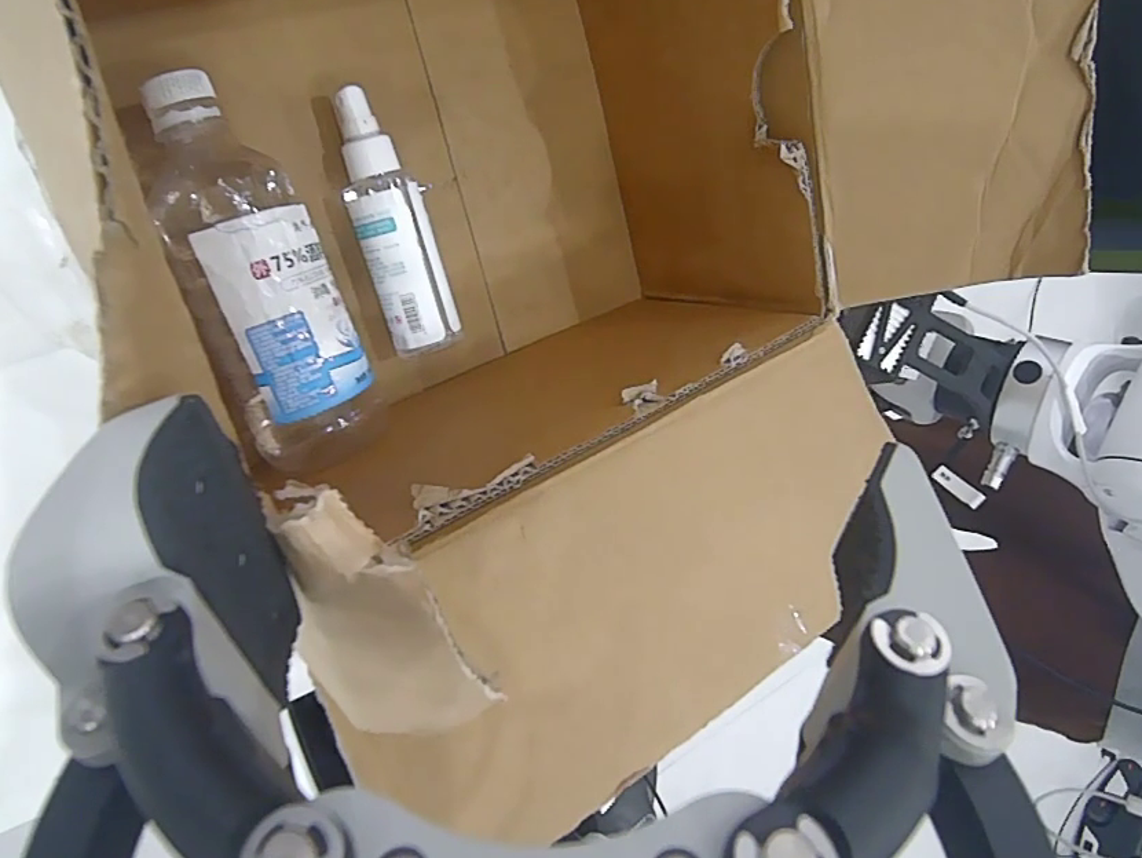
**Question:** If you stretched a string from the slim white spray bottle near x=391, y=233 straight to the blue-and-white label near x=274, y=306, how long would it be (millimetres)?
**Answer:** Approx. 78 mm

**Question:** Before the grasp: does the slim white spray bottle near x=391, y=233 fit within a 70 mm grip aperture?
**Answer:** Yes

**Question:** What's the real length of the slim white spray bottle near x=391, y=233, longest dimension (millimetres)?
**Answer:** Approx. 137 mm

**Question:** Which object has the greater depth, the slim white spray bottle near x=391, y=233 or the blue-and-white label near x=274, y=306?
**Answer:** The slim white spray bottle

